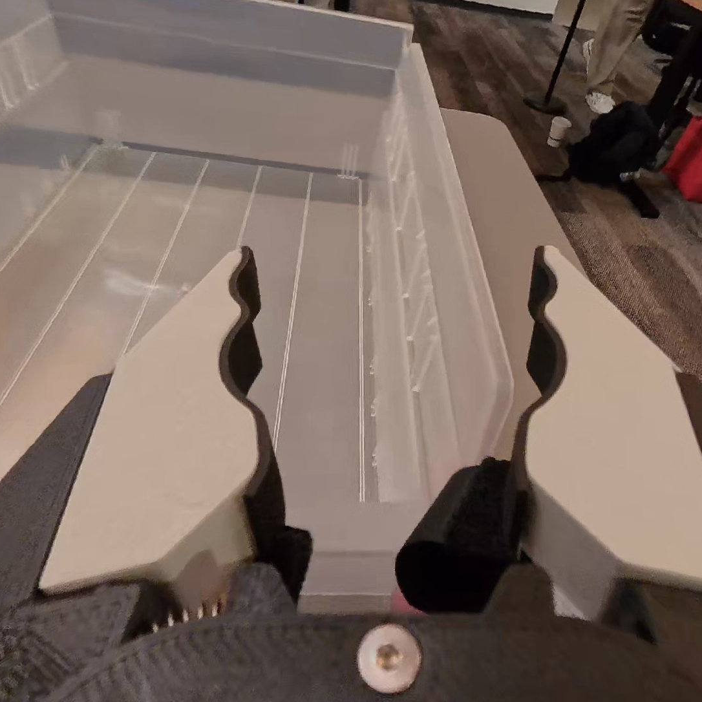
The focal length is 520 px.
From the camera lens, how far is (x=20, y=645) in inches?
2.37

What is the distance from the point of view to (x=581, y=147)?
2038 mm

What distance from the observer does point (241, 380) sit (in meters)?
0.103

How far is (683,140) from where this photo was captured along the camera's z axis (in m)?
2.089

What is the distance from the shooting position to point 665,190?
6.917 ft

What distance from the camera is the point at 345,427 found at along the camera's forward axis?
8.77 inches

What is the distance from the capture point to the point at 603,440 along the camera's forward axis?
0.248 ft

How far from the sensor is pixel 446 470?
13.6cm

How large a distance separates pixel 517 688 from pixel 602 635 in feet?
0.034

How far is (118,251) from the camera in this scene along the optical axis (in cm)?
28.1

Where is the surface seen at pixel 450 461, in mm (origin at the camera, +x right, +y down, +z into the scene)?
(26, 27, 134)

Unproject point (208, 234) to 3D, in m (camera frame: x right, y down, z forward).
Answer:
(-0.079, -0.068, 0.300)

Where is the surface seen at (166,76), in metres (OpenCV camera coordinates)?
(-0.112, -0.171, 0.318)
